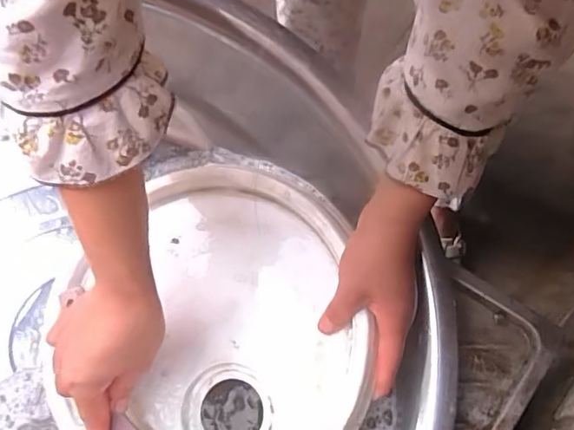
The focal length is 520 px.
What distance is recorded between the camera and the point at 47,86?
30.2cm

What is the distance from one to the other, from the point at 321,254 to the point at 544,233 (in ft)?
2.447

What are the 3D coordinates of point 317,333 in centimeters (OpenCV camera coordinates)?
(2.7, 10.2, 44.0)

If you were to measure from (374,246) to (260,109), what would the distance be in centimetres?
20.5

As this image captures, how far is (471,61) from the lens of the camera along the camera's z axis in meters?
0.328

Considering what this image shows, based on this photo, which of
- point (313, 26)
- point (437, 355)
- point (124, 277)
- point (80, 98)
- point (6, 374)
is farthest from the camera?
point (313, 26)

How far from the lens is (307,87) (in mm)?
460

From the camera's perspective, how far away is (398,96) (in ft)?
1.217

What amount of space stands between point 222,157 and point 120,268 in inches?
9.24

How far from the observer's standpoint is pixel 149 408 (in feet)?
1.489

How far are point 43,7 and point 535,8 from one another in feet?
0.870

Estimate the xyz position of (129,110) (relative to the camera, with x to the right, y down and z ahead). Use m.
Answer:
(-0.094, -0.063, 0.328)

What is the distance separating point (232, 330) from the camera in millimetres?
459

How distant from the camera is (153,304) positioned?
0.383 m

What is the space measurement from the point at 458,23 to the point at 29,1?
240mm

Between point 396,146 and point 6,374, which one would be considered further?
point 6,374

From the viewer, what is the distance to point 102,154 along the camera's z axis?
327 millimetres

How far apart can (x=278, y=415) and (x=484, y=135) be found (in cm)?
28.3

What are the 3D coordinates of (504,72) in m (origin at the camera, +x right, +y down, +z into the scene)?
(0.138, -0.090, 0.324)

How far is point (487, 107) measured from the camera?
1.107ft

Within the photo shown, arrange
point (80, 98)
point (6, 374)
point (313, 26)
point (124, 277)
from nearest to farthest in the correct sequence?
1. point (80, 98)
2. point (124, 277)
3. point (6, 374)
4. point (313, 26)

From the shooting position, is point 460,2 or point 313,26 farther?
point 313,26

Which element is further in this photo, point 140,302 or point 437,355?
point 437,355
